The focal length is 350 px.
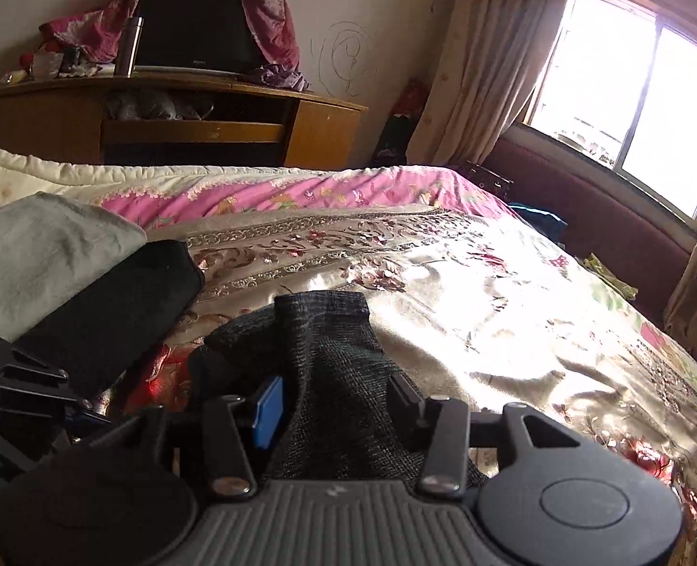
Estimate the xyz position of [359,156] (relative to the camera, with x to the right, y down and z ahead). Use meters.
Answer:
(0.079, -0.848, 2.269)

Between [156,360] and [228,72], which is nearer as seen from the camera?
[156,360]

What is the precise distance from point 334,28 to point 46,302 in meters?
1.928

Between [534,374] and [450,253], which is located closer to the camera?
[534,374]

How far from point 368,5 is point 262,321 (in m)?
2.082

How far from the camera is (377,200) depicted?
0.800 metres

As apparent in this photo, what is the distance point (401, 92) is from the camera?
7.090ft

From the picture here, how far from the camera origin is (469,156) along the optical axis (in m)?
1.961

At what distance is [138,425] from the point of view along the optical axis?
0.225 feet

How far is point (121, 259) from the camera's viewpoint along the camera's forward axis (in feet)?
0.962

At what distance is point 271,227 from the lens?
503mm

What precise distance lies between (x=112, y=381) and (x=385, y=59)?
2.272 m

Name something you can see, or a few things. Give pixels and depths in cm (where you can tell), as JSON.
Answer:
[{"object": "wooden desk", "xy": [173, 121], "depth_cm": 85.1}, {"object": "pants", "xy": [331, 359]}]

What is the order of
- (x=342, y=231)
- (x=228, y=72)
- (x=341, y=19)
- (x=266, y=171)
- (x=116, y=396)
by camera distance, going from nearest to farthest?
(x=116, y=396) < (x=342, y=231) < (x=266, y=171) < (x=228, y=72) < (x=341, y=19)

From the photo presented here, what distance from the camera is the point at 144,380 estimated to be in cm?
22.9

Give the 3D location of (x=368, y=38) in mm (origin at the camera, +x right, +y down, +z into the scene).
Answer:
(129, -1427, 1715)

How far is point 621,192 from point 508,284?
1724 mm

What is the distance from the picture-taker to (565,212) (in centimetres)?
171.4
